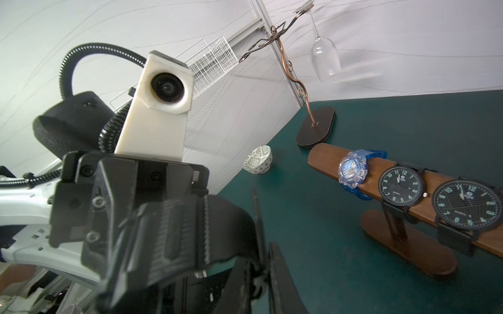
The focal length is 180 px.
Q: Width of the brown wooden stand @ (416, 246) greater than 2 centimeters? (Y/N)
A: Y
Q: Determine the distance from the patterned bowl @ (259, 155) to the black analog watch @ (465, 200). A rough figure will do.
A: roughly 54 centimeters
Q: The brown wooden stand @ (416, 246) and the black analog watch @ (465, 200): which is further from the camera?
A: the brown wooden stand
